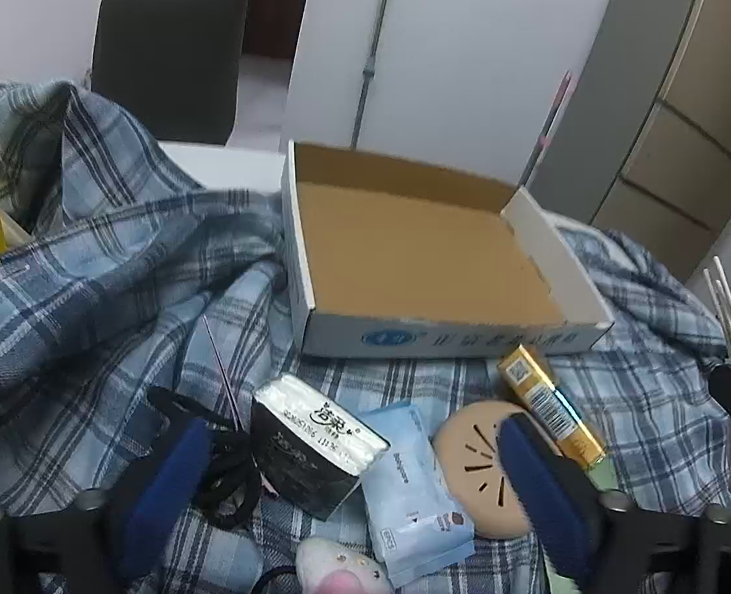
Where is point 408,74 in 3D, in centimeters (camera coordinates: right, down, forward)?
(14.7, -73.9, 118.5)

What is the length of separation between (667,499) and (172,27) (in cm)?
108.3

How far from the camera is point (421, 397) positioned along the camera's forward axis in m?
0.232

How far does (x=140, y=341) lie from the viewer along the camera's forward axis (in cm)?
18.7

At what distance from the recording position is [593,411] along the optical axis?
0.257 m

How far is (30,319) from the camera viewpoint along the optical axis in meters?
0.118

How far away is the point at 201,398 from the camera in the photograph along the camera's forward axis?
0.603ft

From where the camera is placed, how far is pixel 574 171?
3.731 ft

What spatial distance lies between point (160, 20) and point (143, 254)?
0.807 m

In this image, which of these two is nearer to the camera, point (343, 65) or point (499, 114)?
point (343, 65)

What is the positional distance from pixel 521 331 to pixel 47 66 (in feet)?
7.157

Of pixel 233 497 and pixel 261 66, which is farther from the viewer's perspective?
pixel 261 66

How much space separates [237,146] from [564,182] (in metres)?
1.729

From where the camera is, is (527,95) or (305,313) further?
(527,95)

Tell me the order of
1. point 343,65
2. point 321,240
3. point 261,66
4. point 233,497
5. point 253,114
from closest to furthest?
point 233,497, point 321,240, point 343,65, point 253,114, point 261,66

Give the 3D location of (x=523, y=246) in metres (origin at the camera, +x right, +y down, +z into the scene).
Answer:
(0.158, -0.050, 0.380)

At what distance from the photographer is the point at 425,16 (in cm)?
104.4

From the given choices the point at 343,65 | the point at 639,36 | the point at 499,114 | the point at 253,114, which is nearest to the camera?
the point at 639,36

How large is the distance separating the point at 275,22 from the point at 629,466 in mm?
3885

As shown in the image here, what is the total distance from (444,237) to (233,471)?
266 mm

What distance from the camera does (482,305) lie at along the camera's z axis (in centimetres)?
30.0

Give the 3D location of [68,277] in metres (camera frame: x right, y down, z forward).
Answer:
(-0.132, -0.010, 0.143)

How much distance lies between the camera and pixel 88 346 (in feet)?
0.575
